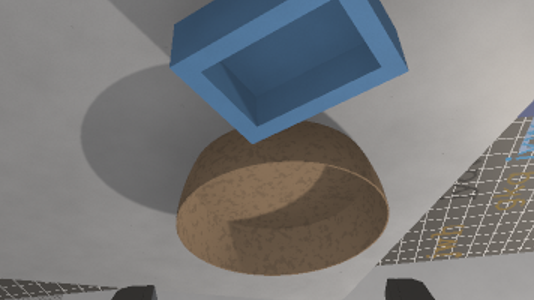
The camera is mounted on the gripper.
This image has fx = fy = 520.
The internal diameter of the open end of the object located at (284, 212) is 4.7 inches.
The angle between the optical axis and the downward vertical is 50°.
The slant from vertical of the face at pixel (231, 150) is 11°.
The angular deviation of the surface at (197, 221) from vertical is 13°.
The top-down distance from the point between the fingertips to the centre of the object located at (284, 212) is 5.8 inches.
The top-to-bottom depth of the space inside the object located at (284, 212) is 1.2 inches.
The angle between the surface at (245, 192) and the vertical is 90°.
